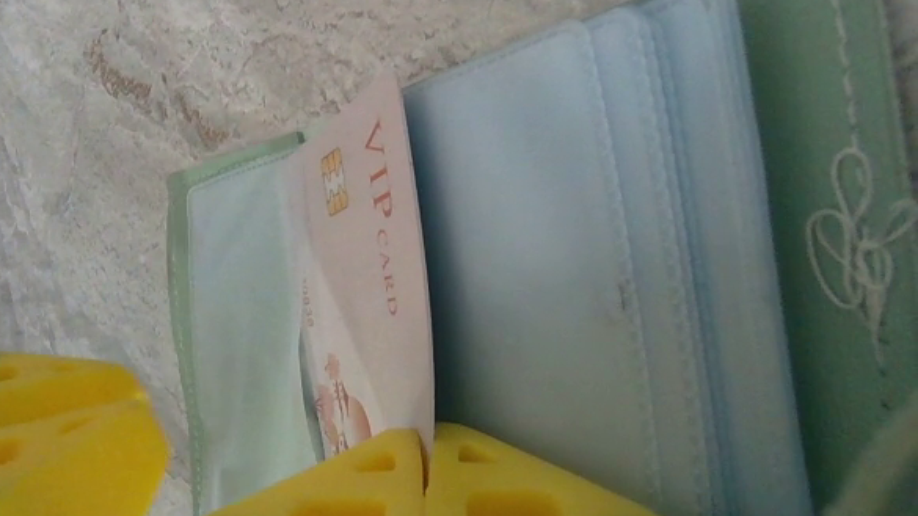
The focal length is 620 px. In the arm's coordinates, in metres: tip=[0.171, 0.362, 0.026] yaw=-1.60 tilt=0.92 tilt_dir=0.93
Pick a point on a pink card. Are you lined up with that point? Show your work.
Pink card: pixel (369, 245)
Going straight down, the gripper lands at: (477, 443)
Gap right in the image ≈ -0.011 m
Gap up in the image ≈ 0.033 m
Image right, in the arm's axes = (cos(yaw), sin(yaw)) = (cos(-1.60), sin(-1.60)) = (-0.029, -1.000)
Image up, in the arm's axes = (-sin(yaw), cos(yaw)) = (1.000, -0.029)
Move = gap right × image right + gap up × image up = -0.011 × (-0.029, -1.000) + 0.033 × (1.000, -0.029) = (0.033, 0.010) m
New position = tip + move = (0.171, 0.362) + (0.033, 0.010) = (0.204, 0.372) m
Distance to move = √(0.033² + 0.010²) = 0.034 m
Lined up (within 0.02 m)? 0.034 ≥ 0.02, so no
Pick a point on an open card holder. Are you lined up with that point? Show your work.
Open card holder: pixel (808, 135)
Going straight down, the gripper lands at: (477, 443)
Gap right in the image ≈ 0.050 m
Gap up in the image ≈ 0.043 m
Image right, in the arm's axes = (cos(yaw), sin(yaw)) = (cos(-1.60), sin(-1.60)) = (-0.029, -1.000)
Image up, in the arm's axes = (-sin(yaw), cos(yaw)) = (1.000, -0.029)
Move = gap right × image right + gap up × image up = 0.050 × (-0.029, -1.000) + 0.043 × (1.000, -0.029) = (0.042, -0.051) m
New position = tip + move = (0.171, 0.362) + (0.042, -0.051) = (0.213, 0.311) m
Distance to move = √(0.042² + (-0.051)²) = 0.066 m
Lined up (within 0.02 m)? 0.066 ≥ 0.02, so no
